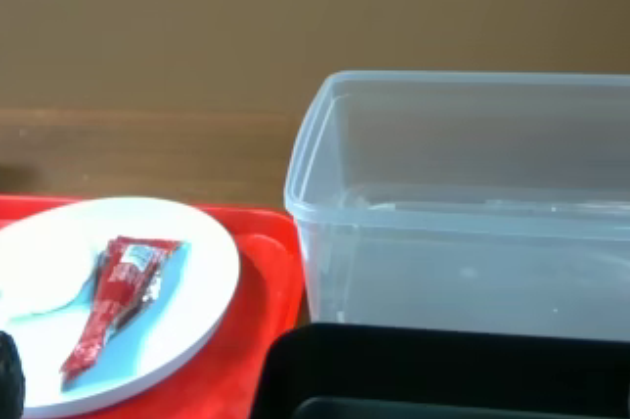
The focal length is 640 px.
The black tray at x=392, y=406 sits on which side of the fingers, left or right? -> Right, judging by the image.
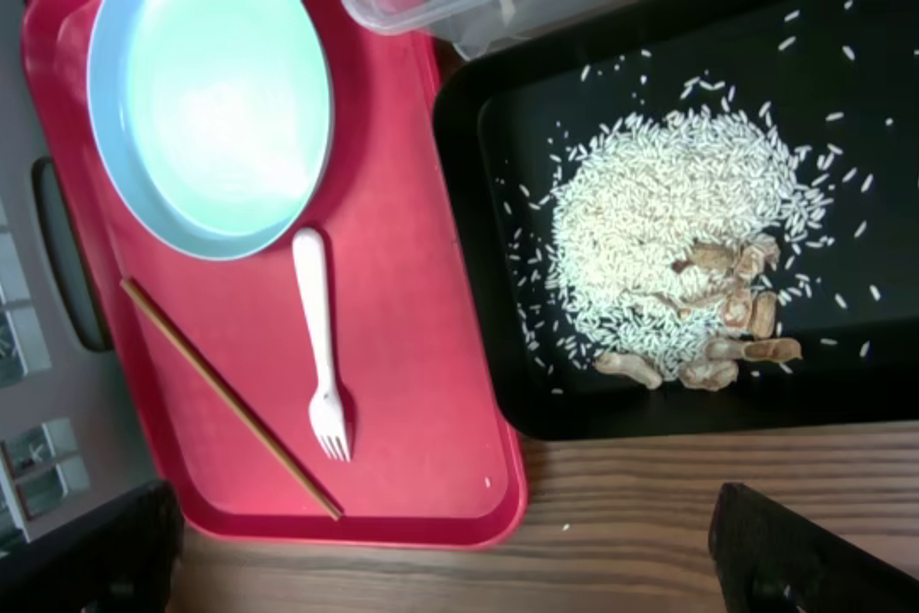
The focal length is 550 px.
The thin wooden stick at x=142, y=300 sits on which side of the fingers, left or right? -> Left, judging by the image.
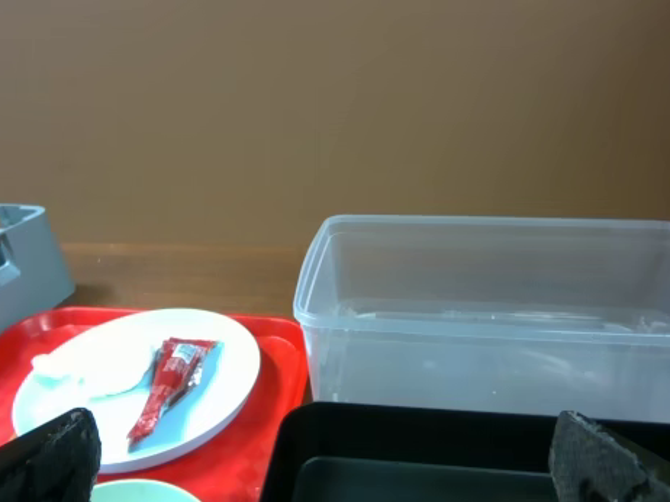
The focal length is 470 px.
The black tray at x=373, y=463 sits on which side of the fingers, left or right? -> Right, judging by the image.
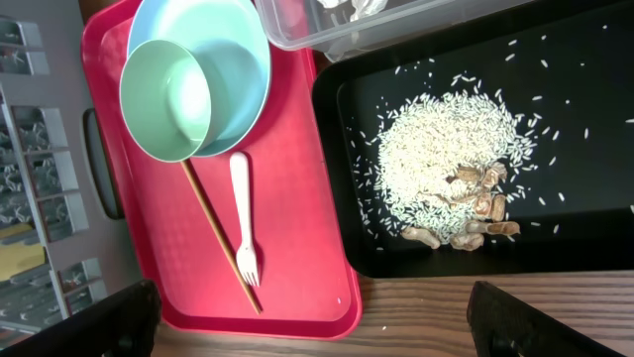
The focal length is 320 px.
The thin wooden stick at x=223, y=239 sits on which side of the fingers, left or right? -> Left, judging by the image.
